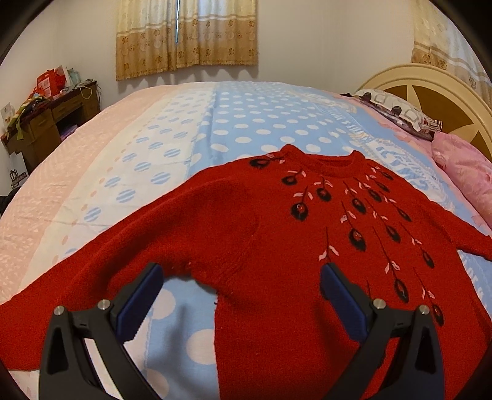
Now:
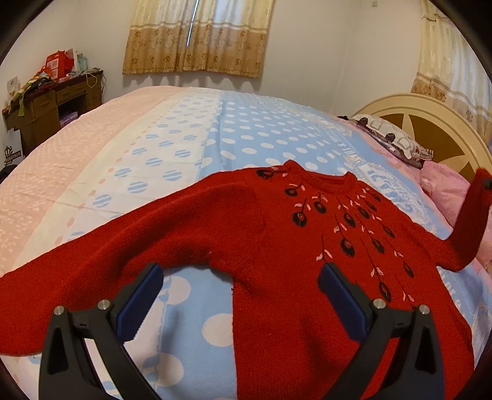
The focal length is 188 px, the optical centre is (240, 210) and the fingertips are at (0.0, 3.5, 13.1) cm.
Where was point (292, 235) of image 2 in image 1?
[290, 231]
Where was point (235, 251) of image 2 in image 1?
[220, 259]
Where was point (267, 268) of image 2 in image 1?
[258, 275]
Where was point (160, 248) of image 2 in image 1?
[142, 260]
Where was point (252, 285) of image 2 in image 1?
[239, 297]
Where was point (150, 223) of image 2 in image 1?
[134, 233]
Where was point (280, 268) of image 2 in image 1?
[274, 274]
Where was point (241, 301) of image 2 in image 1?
[224, 317]
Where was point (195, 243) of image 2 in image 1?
[177, 253]
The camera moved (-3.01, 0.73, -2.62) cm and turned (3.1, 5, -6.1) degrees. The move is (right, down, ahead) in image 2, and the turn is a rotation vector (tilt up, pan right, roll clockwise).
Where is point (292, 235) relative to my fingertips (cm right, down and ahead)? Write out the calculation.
In image 1: (290, 231)
Lens distortion: small
With the camera's turn undone = (290, 231) rotated by (-3.1, -5, 6.1) degrees = (270, 245)
Shift in x = 270 - 292 = -22 px
Pixels from centre = 270 - 240 = 30 px
Depth = (focal length · move right - pixels from centre · move ahead) / shift = (188 · (-3.01) - 30 · (-2.62)) / (-22) = (-565.88 - (-78.6)) / (-22) = -487.28 / (-22) = 22.1 cm
Right of the camera ≈ 6.3 cm
Down from the camera ≈ 3.1 cm
Offset = (right, down, depth) - fingertips = (6.3, 3.1, 22.1) - (0.0, 3.5, 13.1) = (6.3, -0.4, 9.0) cm
Would the fingertips close on that exact spot? no
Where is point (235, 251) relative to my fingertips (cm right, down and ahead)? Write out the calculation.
In image 1: (220, 259)
Lens distortion: small
With the camera's turn undone = (220, 259) rotated by (-3.1, -5, 6.1) degrees = (197, 267)
Shift in x = 197 - 235 = -38 px
Pixels from centre = 197 - 240 = -43 px
Depth = (focal length · move right - pixels from centre · move ahead) / shift = (188 · (-3.01) - (-43) · (-2.62)) / (-38) = (-565.88 - 112.66) / (-38) = -678.54 / (-38) = 17.9 cm
Right of the camera = (x - centre x) · depth / focal length = (235 - 240) · 17.9 / 188 = -0.5 cm
Down from the camera = (y - centre y) · depth / focal length = (251 - 210) · 17.9 / 188 = 3.9 cm
Offset = (right, down, depth) - fingertips = (-0.5, 3.9, 17.9) - (0.0, 3.5, 13.1) = (-0.5, 0.4, 4.8) cm
Would the fingertips close on that exact spot? no
